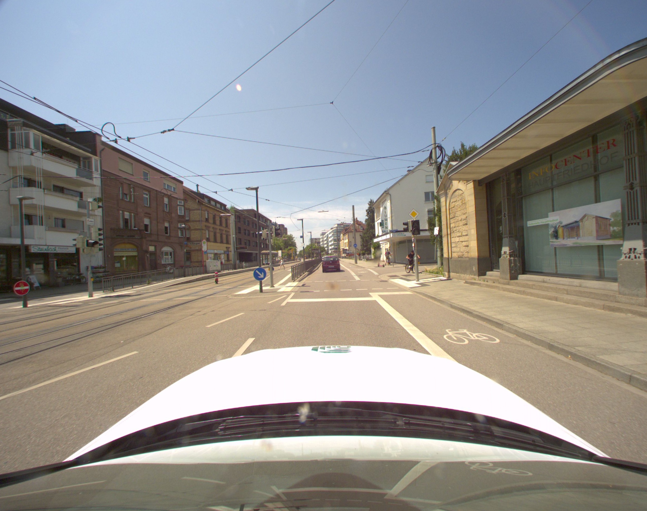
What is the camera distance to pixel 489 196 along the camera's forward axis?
31.6 feet

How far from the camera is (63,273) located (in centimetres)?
2141

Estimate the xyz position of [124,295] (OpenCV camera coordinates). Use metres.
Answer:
(-11.10, 2.22, 13.24)

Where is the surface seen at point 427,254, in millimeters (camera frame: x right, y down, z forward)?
(11241, 1, 27460)

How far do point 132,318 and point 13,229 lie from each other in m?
20.5

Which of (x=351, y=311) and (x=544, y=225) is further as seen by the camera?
(x=544, y=225)

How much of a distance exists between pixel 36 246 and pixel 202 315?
2132 cm

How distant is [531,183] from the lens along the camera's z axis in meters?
7.83

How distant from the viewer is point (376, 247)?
139 feet

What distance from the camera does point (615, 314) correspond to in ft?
15.5

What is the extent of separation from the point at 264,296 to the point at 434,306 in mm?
6348

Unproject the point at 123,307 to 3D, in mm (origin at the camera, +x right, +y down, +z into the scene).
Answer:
(-7768, 1989, 9180)

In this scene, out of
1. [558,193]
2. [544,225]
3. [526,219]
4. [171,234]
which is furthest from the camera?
[171,234]

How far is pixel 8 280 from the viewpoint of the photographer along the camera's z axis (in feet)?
57.2

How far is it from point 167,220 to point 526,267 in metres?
40.4

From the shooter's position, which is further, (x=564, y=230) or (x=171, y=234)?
(x=171, y=234)

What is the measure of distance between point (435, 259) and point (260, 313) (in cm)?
1205

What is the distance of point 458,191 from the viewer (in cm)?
1104

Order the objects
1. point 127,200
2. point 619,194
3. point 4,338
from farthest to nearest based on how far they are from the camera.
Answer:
point 127,200
point 4,338
point 619,194

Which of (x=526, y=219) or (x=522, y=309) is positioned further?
(x=526, y=219)

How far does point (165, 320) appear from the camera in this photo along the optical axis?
650cm

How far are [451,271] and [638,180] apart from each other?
283 inches

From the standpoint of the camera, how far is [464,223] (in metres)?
10.7
